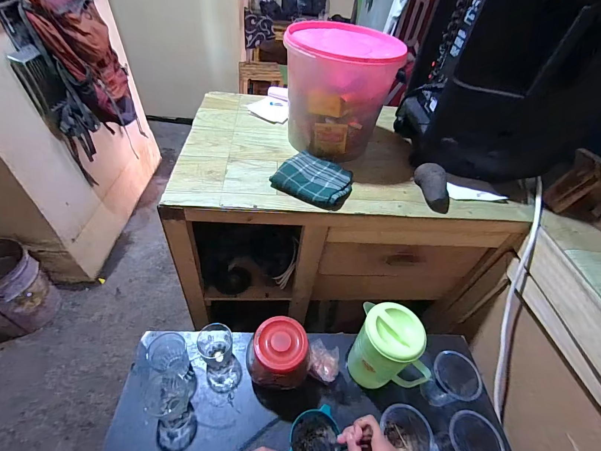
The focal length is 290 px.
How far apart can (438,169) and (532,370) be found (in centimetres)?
48.1

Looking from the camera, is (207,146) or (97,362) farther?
(97,362)

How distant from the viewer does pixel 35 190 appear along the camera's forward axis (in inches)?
45.87

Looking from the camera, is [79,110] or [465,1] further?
[79,110]

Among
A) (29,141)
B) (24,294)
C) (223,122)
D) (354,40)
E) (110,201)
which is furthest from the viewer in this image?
(110,201)

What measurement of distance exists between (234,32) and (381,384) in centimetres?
266.0

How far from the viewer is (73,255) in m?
1.38

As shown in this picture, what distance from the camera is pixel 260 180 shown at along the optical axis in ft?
2.08

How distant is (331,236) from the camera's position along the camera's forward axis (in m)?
0.65

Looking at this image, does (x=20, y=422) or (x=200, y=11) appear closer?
(x=20, y=422)

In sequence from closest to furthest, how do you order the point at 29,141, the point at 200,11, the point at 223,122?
the point at 223,122
the point at 29,141
the point at 200,11

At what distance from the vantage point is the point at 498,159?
653 millimetres

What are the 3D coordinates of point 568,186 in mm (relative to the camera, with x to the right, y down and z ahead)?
(602, -88, 659)

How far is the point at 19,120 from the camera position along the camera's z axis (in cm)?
106.2

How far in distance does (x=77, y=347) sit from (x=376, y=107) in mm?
1559

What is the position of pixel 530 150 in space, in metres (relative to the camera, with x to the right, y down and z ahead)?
(0.500, -0.163, 0.637)

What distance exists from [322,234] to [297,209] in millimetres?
91

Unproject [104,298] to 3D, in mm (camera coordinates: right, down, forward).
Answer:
(-995, 372, 1486)

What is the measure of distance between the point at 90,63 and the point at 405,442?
1664 mm

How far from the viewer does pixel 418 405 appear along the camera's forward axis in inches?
25.13

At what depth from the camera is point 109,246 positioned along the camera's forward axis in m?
1.65

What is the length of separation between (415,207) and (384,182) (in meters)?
0.11

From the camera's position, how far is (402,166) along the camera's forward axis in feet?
2.41
